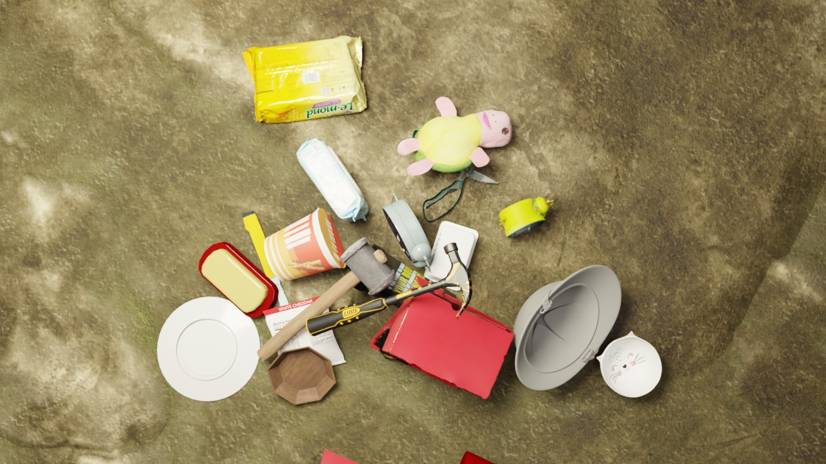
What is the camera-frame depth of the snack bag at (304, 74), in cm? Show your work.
Opposite edges: (249, 71), (362, 57)
Physical size parallel to the image plane ≈ 23.3 cm
Apparent size = √((362 − 249)² + (71 − 57)²) = 114 px
Focal length ≈ 590 px
Distance = focal length × physical size ÷ apparent size = 590 × 23.3 ÷ 114 = 120.6 cm
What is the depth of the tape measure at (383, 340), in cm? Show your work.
Opposite edges: (387, 329), (405, 364)
Physical size parallel to the image plane ≈ 7.8 cm
Apparent size = √((405 − 387)² + (364 − 329)²) = 39 px
Distance = focal length × physical size ÷ apparent size = 590 × 7.8 ÷ 39 = 118.0 cm
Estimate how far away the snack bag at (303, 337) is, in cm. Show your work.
Opposite edges: (310, 297), (335, 365)
Physical size parallel to the image plane ≈ 14.4 cm
Apparent size = √((335 − 310)² + (365 − 297)²) = 72 px
Distance = focal length × physical size ÷ apparent size = 590 × 14.4 ÷ 72 = 118.0 cm
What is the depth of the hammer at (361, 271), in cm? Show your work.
Opposite edges: (261, 359), (384, 252)
Physical size parallel to the image plane ≈ 30.6 cm
Apparent size = √((384 − 261)² + (359 − 252)²) = 163 px
Distance = focal length × physical size ÷ apparent size = 590 × 30.6 ÷ 163 = 110.8 cm
